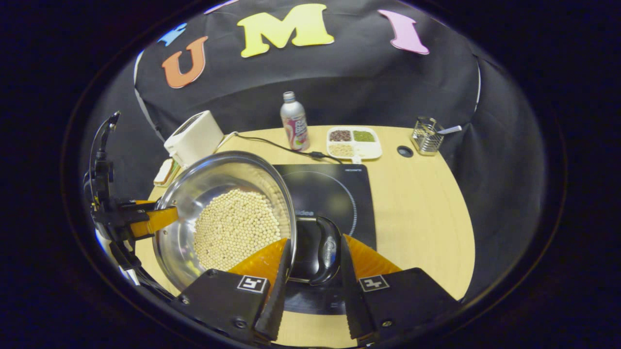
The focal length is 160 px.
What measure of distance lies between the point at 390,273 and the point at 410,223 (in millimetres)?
255

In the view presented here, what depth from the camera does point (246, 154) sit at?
0.675 feet

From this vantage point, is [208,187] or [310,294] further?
[208,187]

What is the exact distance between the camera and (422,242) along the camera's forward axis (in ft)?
0.77

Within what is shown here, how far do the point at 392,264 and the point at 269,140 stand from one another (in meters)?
0.54

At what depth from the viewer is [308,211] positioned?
0.28 meters

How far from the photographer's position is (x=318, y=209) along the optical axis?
0.28 metres

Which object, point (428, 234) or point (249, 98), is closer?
point (428, 234)

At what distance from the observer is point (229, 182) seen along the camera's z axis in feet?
0.81

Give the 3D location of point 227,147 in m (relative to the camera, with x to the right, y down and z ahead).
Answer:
(-0.333, -0.141, 0.547)

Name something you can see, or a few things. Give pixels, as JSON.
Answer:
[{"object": "thin black cable", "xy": [93, 141]}]

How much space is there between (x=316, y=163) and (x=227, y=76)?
559 mm

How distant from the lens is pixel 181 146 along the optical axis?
359mm

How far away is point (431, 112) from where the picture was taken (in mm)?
471

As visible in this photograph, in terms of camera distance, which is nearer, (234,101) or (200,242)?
(200,242)

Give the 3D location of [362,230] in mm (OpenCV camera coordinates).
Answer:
(85, 98, 239)

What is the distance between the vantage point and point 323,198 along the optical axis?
0.30 m

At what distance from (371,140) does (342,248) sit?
0.41 metres
